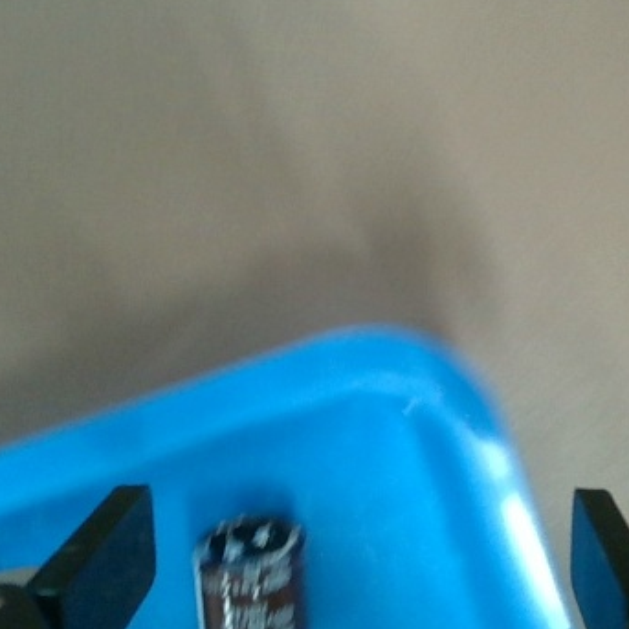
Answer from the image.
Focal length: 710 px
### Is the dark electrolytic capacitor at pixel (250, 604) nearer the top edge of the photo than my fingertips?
No.

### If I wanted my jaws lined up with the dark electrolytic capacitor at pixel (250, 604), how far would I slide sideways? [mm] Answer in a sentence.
The off-center distance of the dark electrolytic capacitor at pixel (250, 604) from the gripper centerline is 30 mm to the left.

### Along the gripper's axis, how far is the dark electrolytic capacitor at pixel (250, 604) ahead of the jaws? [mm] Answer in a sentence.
Looking down the gripper's axis, the fingertips are behind the dark electrolytic capacitor at pixel (250, 604) by 16 mm.

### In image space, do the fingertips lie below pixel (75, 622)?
No.

